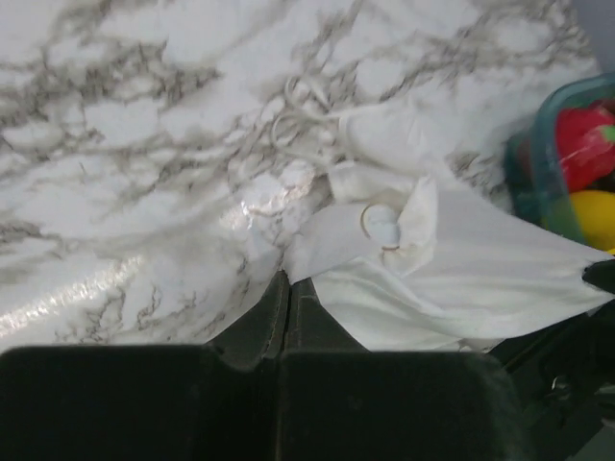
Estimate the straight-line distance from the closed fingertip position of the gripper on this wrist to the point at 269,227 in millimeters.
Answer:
204

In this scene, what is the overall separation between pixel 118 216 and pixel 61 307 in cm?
8.1

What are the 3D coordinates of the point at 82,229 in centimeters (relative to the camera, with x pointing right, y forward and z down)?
(-18.1, 29.6, -0.5)

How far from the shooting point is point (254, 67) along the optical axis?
36.7 centimetres

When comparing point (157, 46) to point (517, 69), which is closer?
point (157, 46)

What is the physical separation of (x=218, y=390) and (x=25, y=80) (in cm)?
36.3

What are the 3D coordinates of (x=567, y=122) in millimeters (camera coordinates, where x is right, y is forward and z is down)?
(279, 404, -122)

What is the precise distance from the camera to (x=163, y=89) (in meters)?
0.334

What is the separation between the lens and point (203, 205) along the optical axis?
13.05 inches

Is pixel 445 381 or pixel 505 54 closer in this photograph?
pixel 445 381

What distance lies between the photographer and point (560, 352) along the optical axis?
1.461 ft

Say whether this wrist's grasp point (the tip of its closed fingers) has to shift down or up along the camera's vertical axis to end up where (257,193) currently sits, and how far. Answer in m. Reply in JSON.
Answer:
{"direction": "up", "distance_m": 0.057}

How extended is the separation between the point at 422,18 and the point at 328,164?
0.778ft

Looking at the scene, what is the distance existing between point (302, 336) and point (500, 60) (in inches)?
21.25

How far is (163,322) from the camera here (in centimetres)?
30.7

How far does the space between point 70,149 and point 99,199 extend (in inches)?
1.81

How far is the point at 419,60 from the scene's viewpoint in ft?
1.448

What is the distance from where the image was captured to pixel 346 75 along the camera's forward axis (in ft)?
1.321

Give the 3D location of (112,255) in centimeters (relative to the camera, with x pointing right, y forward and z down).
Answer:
(-15.9, 30.1, 1.7)

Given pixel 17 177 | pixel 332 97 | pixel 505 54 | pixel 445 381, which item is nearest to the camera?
pixel 445 381

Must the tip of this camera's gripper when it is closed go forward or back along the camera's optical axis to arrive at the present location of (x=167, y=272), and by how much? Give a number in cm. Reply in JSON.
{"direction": "forward", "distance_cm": 16.5}

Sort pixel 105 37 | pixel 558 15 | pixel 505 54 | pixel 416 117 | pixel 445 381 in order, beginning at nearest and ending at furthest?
pixel 445 381 < pixel 105 37 < pixel 416 117 < pixel 505 54 < pixel 558 15

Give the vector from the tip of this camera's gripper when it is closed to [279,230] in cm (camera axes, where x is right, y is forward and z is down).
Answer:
(-2.2, 20.2, -2.3)

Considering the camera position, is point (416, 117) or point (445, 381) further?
point (416, 117)

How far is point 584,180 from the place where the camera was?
1.317ft

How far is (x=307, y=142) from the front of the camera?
376mm

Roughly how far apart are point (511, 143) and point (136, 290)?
456mm
